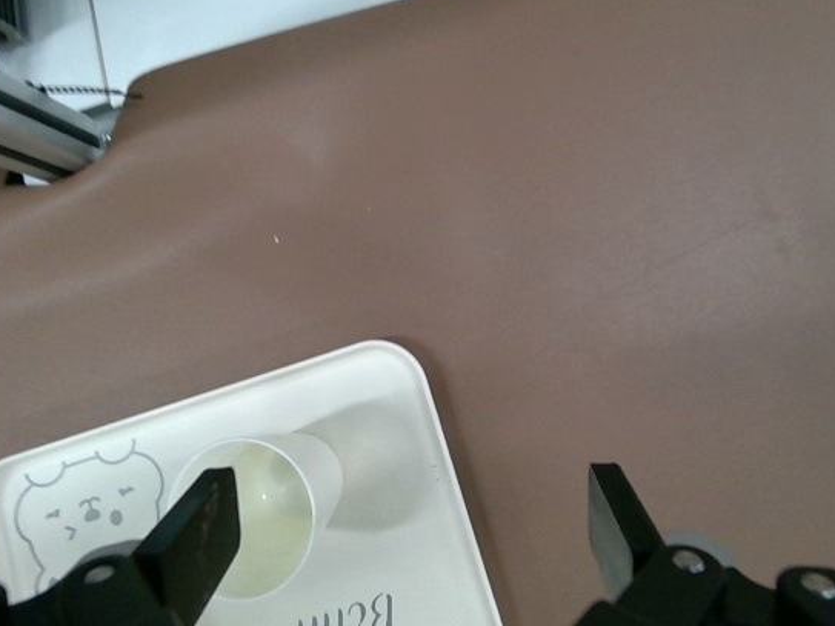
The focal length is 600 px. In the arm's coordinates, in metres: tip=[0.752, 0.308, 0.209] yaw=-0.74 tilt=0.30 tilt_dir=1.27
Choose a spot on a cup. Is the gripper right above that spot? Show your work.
Cup: pixel (280, 525)
Where the gripper would land: (476, 405)
Gap right in the image ≈ -0.121 m
Gap up in the image ≈ -0.072 m
Image right, in the arm's axes = (cos(yaw), sin(yaw)) = (cos(-0.74), sin(-0.74)) = (0.738, -0.674)
Image up, in the arm's axes = (-sin(yaw), cos(yaw)) = (0.674, 0.738)
Move = gap right × image right + gap up × image up = -0.121 × (0.738, -0.674) + (-0.072) × (0.674, 0.738) = (-0.138, 0.028) m
Goal = tip + move = (0.752, 0.308) + (-0.138, 0.028) = (0.614, 0.336) m
Distance to move = √((-0.138)² + 0.028²) = 0.141 m
Lined up (within 0.02 m)? 0.141 ≥ 0.02, so no
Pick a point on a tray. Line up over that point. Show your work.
Tray: pixel (395, 560)
Where the gripper would land: (476, 405)
Gap right in the image ≈ -0.049 m
Gap up in the image ≈ -0.090 m
Image right, in the arm's axes = (cos(yaw), sin(yaw)) = (cos(-0.74), sin(-0.74)) = (0.738, -0.674)
Image up, in the arm's axes = (-sin(yaw), cos(yaw)) = (0.674, 0.738)
Move = gap right × image right + gap up × image up = -0.049 × (0.738, -0.674) + (-0.090) × (0.674, 0.738) = (-0.097, -0.033) m
Goal = tip + move = (0.752, 0.308) + (-0.097, -0.033) = (0.655, 0.275) m
Distance to move = √((-0.097)² + (-0.033)²) = 0.102 m
Lined up before the move (within 0.02 m)? 0.102 ≥ 0.02, so no
